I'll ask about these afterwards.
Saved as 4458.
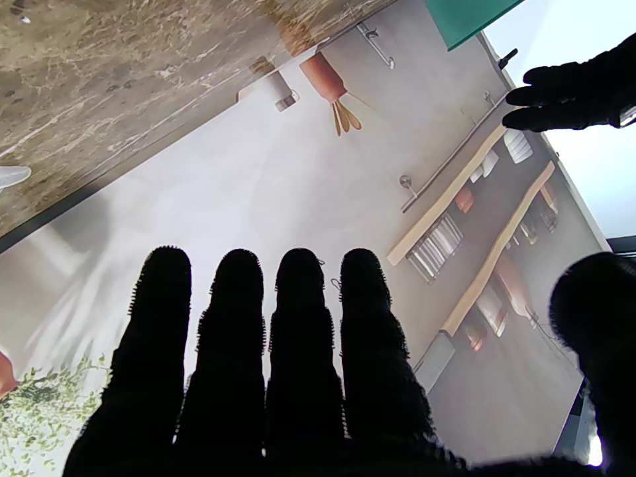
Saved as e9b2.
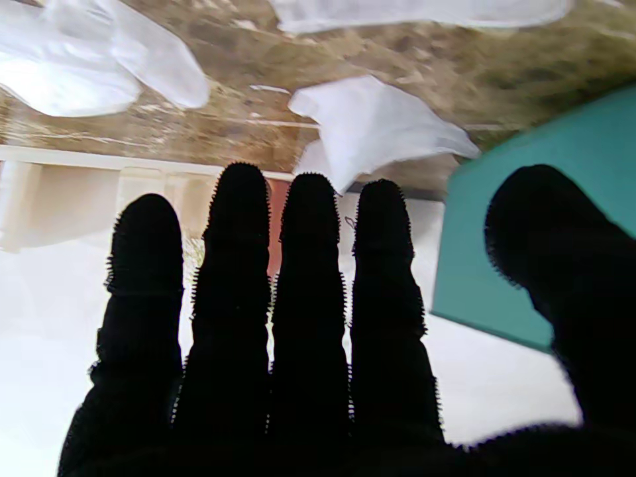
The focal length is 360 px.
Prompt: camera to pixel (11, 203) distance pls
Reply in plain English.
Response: 57.0 cm or so.

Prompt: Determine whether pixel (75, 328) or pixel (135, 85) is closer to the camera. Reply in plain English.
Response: That would be pixel (135, 85).

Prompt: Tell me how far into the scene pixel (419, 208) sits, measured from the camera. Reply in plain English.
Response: Estimated at 55.0 cm.

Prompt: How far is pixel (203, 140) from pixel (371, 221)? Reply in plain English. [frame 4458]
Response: I get 36.3 cm.

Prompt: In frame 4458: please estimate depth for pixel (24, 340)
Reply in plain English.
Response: Pixel (24, 340) sits about 46.2 cm away.

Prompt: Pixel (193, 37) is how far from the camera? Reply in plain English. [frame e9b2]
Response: It's about 19.4 cm away.

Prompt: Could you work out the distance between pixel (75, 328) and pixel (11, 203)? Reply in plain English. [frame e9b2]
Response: I'd say 23.6 cm.

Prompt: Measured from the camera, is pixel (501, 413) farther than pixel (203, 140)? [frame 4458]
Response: yes

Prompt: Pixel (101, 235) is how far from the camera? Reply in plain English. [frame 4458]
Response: About 52.3 cm from the camera.

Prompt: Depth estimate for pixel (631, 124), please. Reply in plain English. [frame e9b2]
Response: Its depth is about 18.4 cm.

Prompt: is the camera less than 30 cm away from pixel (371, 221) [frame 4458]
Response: no

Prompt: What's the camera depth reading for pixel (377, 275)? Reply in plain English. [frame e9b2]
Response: Its depth is about 10.1 cm.

